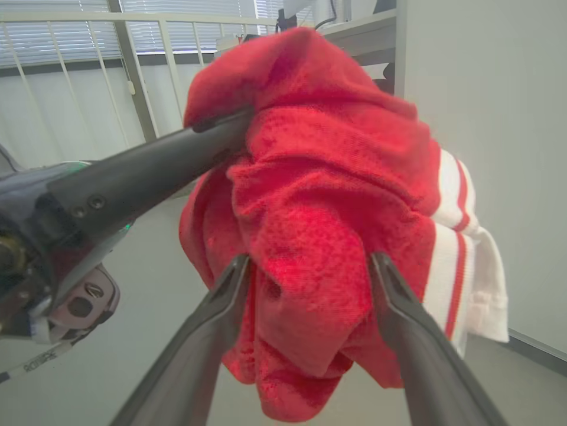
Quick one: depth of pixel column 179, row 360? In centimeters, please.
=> Around 6.5 cm.
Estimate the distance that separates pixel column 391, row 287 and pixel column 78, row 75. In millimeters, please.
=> roughly 1766 mm
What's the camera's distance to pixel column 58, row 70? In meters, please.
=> Pixel column 58, row 70 sits about 1.373 m away.
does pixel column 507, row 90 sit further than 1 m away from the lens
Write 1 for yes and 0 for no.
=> 0
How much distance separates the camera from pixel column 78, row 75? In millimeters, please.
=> Roughly 1416 mm from the viewpoint.
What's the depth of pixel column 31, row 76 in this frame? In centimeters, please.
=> 131.5 cm from the camera.
